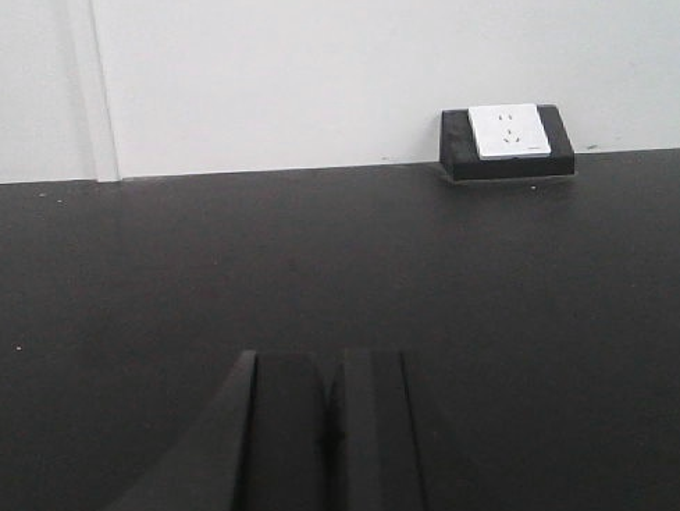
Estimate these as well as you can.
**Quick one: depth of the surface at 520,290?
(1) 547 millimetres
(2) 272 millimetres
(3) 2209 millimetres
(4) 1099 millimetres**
(1) 547 millimetres

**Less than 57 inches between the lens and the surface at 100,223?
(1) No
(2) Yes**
(2) Yes

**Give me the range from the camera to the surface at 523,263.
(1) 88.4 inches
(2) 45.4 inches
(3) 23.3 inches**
(3) 23.3 inches

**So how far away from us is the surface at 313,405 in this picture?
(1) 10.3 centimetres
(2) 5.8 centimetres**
(1) 10.3 centimetres

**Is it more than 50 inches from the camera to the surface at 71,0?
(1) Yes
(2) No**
(2) No

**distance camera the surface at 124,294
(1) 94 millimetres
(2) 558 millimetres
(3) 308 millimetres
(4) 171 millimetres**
(2) 558 millimetres

